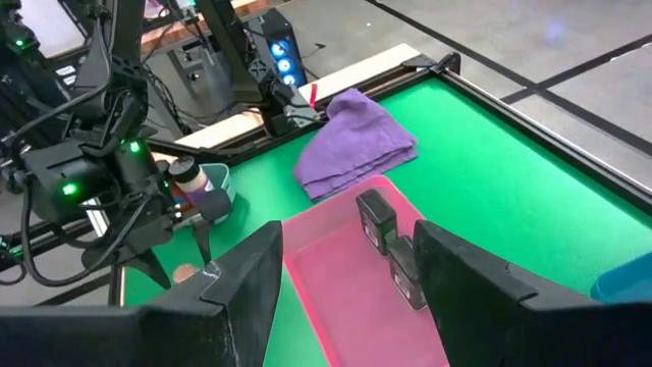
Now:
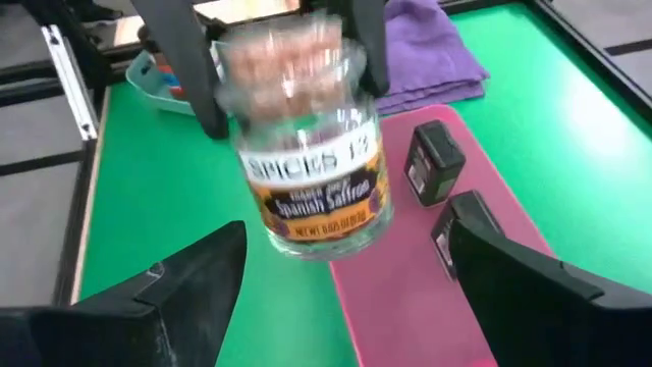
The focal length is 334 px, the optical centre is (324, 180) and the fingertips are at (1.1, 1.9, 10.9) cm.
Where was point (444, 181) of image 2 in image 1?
[387, 233]
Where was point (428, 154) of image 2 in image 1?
[368, 215]
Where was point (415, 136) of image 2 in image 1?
[358, 203]
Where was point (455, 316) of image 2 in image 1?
[419, 339]
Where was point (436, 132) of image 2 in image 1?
[372, 197]
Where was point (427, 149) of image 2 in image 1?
[367, 212]
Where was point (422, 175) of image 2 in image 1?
[373, 232]
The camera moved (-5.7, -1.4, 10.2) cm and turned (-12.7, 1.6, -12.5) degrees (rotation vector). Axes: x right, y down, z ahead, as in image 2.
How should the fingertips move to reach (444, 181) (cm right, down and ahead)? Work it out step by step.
Match in image 1: (387, 233)
Lens distortion: small
With the camera's turn undone = (387, 233) rotated by (12.7, -1.6, 12.5) degrees = (372, 170)
Parallax in x = 372 - 444 = -72 px
Pixels from centre = 372 - 324 = 48 px
Depth = (focal length * move right - pixels from centre * move ahead) / parallax = (334 * (-5.7) - 48 * 10.2) / (-72) = (-1903.8 - 489.6) / (-72) = -2393.4 / (-72) = 33.2 cm
Right of the camera = (x - centre x) * depth / focal length = (444 - 324) * 33.2 / 334 = 11.9 cm
Down from the camera = (y - centre y) * depth / focal length = (181 - 180) * 33.2 / 334 = 0.1 cm
From the fingertips = (right, down, depth) - fingertips = (11.9, 0.1, 33.2) - (1.1, 1.9, 10.9) = (10.8, -1.8, 22.3) cm
Would closing now pinch that exact spot? no
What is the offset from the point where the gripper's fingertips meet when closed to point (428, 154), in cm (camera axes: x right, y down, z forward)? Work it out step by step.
Match in image 1: (368, 215)
Lens distortion: small
With the camera's turn undone = (368, 215) rotated by (12.7, -1.6, 12.5) degrees = (358, 149)
Parallax in x = 358 - 428 = -70 px
Pixels from centre = 358 - 324 = 34 px
Depth = (focal length * move right - pixels from centre * move ahead) / parallax = (334 * (-5.7) - 34 * 10.2) / (-70) = (-1903.8 - 346.8) / (-70) = -2250.6 / (-70) = 32.2 cm
Right of the camera = (x - centre x) * depth / focal length = (428 - 324) * 32.2 / 334 = 10.0 cm
Down from the camera = (y - centre y) * depth / focal length = (154 - 180) * 32.2 / 334 = -2.5 cm
From the fingertips = (right, down, depth) - fingertips = (10.0, -2.5, 32.2) - (1.1, 1.9, 10.9) = (8.9, -4.4, 21.3) cm
Would closing now pinch that exact spot? no
